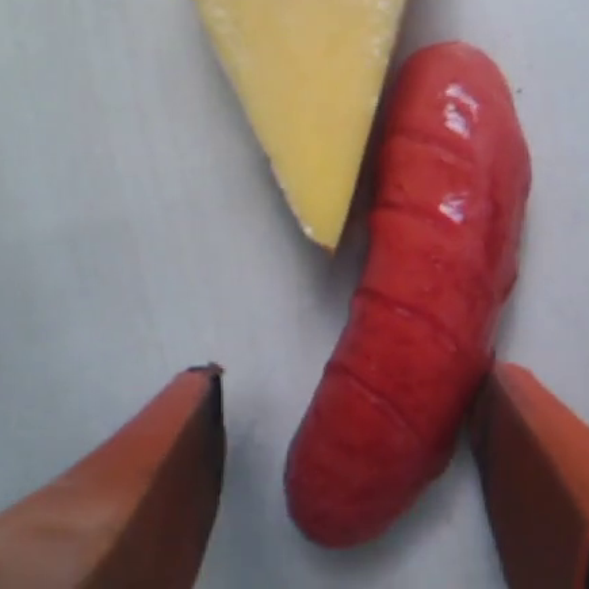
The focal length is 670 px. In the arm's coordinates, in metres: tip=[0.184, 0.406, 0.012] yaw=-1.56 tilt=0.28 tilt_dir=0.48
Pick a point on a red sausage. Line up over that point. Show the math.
Red sausage: at (423, 303)
Going straight down, the gripper lands at: (355, 414)
Error right in the image ≈ 0.011 m
Error up in the image ≈ 0.022 m
Image right, in the arm's axes = (cos(yaw), sin(yaw)) = (cos(-1.56), sin(-1.56)) = (0.011, -1.000)
Image up, in the arm's axes = (-sin(yaw), cos(yaw)) = (1.000, 0.011)
Move = error right × image right + error up × image up = 0.011 × (0.011, -1.000) + 0.022 × (1.000, 0.011) = (0.022, -0.011) m
Goal = tip + move = (0.184, 0.406) + (0.022, -0.011) = (0.206, 0.395) m
Distance to move = √(0.022² + (-0.011)²) = 0.025 m
Lined up to begin with (within 0.02 m)? 0.025 ≥ 0.02, so no
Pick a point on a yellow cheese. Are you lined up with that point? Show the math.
Yellow cheese: at (305, 49)
Going straight down, the gripper lands at: (355, 414)
Error right in the image ≈ -0.008 m
Error up in the image ≈ 0.061 m
Image right, in the arm's axes = (cos(yaw), sin(yaw)) = (cos(-1.56), sin(-1.56)) = (0.011, -1.000)
Image up, in the arm's axes = (-sin(yaw), cos(yaw)) = (1.000, 0.011)
Move = error right × image right + error up × image up = -0.008 × (0.011, -1.000) + 0.061 × (1.000, 0.011) = (0.061, 0.009) m
Goal = tip + move = (0.184, 0.406) + (0.061, 0.009) = (0.245, 0.415) m
Distance to move = √(0.061² + 0.009²) = 0.062 m
Lined up (within 0.02 m)? 0.062 ≥ 0.02, so no
